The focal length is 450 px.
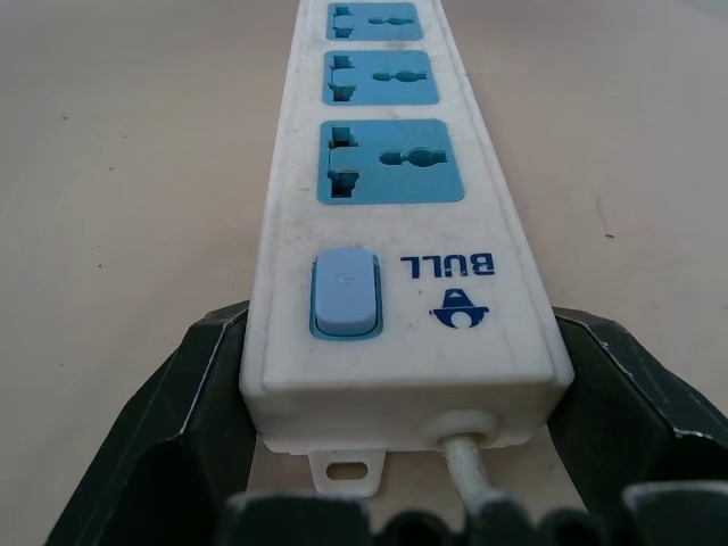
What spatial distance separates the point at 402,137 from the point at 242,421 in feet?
0.241

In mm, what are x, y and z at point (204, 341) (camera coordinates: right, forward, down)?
(-25, 73, 11)

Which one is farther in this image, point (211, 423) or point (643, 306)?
point (643, 306)

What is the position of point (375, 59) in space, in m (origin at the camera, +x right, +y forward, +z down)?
(0.005, 0.134, -0.064)

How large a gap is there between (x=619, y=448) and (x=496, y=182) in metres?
0.058

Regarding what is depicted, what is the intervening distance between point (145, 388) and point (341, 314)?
0.031m

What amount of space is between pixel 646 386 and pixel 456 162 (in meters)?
0.061

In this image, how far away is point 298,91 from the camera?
12.5 cm

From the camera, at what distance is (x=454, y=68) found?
0.134 meters

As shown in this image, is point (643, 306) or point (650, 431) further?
point (643, 306)

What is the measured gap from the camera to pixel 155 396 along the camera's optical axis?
0.063 meters

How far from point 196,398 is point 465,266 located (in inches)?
2.02

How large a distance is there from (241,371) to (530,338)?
48 millimetres

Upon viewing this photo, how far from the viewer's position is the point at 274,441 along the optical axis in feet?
0.267

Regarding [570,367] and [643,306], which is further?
[643,306]

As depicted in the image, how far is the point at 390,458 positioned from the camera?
102 millimetres

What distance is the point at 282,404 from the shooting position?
0.072m

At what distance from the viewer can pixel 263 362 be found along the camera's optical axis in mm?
71

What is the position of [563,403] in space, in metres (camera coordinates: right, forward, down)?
(0.035, 0.076, 0.022)

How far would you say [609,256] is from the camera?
135 millimetres

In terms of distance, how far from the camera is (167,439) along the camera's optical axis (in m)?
0.058
